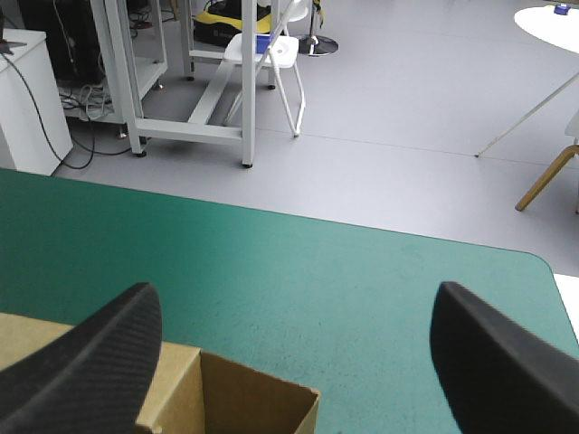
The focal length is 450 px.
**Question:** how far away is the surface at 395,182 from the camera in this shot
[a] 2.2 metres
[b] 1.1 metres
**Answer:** a

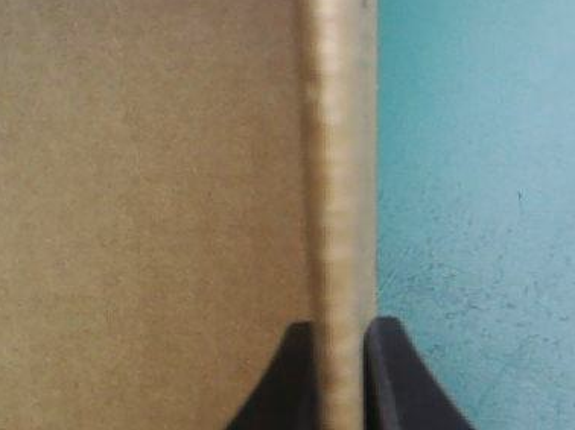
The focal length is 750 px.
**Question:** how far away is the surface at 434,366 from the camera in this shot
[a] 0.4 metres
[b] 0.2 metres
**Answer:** a

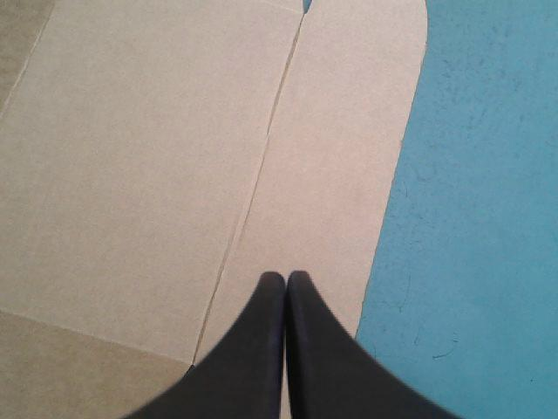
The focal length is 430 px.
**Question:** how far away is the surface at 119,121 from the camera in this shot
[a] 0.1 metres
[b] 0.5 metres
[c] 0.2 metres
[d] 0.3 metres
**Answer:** d

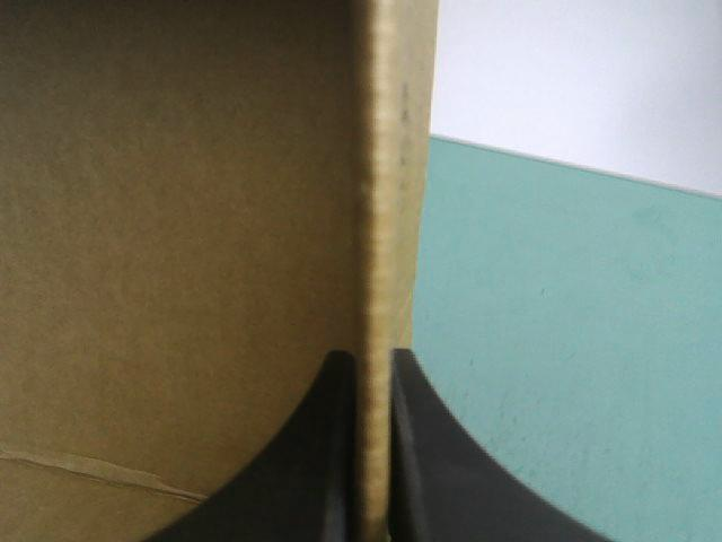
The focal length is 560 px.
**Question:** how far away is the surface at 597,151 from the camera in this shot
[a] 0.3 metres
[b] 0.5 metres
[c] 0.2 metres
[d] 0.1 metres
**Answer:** b

